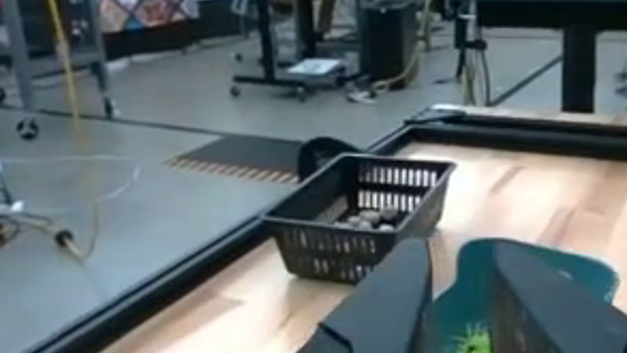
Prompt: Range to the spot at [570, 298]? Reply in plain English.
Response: The estimated depth of the spot at [570, 298] from the camera is 8 centimeters.

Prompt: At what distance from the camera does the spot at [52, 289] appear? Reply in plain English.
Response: Seen from the camera, the spot at [52, 289] lies at a depth of 243 centimeters.

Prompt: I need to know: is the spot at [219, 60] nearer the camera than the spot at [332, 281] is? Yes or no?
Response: No

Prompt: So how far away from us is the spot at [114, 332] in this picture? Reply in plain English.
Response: The distance from the camera to the spot at [114, 332] is 48 centimeters.

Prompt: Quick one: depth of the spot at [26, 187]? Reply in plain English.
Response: The distance from the camera to the spot at [26, 187] is 343 centimeters.

